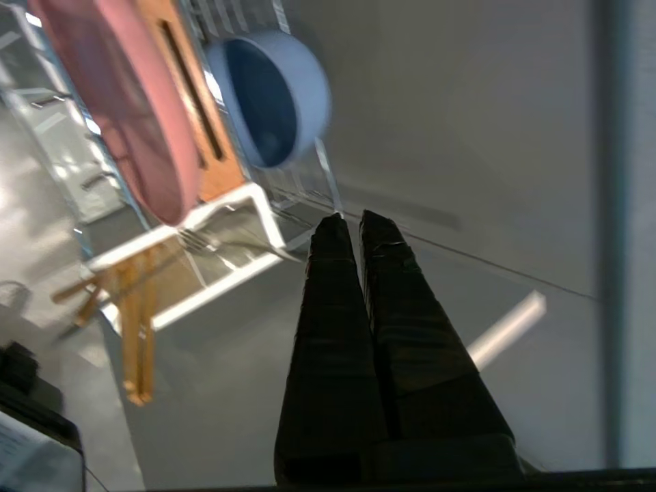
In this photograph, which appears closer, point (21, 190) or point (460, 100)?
point (460, 100)

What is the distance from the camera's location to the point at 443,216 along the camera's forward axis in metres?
0.47

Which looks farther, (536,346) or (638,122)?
(536,346)

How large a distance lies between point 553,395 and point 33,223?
2.809 feet

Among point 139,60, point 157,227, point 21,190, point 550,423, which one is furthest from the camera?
point 21,190

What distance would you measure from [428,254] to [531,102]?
0.762 feet

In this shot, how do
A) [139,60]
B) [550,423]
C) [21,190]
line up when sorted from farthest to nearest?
[21,190] > [550,423] > [139,60]

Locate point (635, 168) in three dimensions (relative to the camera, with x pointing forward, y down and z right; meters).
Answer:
(0.285, -0.050, 0.196)

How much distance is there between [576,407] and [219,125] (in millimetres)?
426

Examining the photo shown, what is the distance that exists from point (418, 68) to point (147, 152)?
24.8 cm

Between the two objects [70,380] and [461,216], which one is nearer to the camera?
[461,216]

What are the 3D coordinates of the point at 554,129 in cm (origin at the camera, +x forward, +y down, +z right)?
(32.2, -8.4, 16.3)

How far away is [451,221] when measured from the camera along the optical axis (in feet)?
1.52

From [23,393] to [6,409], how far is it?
0.07 metres

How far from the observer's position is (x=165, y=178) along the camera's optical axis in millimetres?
284

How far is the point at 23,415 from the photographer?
652 mm

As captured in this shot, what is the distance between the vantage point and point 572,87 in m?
0.30

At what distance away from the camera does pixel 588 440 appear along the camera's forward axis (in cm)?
44.7

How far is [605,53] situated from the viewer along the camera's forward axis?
271 mm

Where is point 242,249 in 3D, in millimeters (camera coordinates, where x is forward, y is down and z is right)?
(393, 3, -75)

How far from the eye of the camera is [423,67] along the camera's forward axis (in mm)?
397

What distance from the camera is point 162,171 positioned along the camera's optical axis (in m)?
0.28

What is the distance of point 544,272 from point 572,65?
0.18m
